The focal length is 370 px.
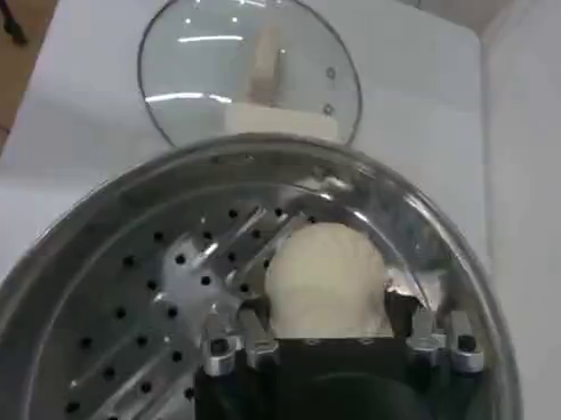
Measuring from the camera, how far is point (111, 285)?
24.8cm

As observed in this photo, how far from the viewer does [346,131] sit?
1.628 ft

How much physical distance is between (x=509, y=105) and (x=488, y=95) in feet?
0.18

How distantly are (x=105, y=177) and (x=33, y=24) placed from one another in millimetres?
1022

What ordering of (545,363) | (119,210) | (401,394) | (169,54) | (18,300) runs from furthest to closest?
(169,54) → (545,363) → (119,210) → (18,300) → (401,394)

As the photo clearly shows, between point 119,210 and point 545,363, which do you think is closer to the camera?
point 119,210

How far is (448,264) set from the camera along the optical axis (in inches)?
9.72

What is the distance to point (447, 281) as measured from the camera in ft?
0.82

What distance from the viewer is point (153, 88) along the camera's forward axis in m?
0.46

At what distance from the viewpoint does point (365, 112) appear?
0.51 m

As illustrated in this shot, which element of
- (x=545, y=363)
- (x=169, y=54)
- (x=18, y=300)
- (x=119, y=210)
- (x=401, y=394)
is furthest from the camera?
(x=169, y=54)

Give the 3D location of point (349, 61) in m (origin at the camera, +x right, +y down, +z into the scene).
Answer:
(0.099, -0.214, 0.530)

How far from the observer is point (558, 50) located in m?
0.46

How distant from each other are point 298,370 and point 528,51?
0.60m

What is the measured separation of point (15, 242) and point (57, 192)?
6.1cm

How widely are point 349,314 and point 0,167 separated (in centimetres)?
39.3

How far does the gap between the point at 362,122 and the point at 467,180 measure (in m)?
0.18

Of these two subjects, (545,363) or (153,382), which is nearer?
(153,382)

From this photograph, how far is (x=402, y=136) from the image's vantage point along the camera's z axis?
517 mm

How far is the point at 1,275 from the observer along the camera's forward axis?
14.62 inches

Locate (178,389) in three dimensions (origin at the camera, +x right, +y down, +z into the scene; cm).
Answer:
(-6.5, 11.5, 24.2)

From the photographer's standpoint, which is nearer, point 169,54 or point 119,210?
point 119,210

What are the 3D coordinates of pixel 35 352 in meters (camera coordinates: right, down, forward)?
(-0.140, 0.082, 0.224)
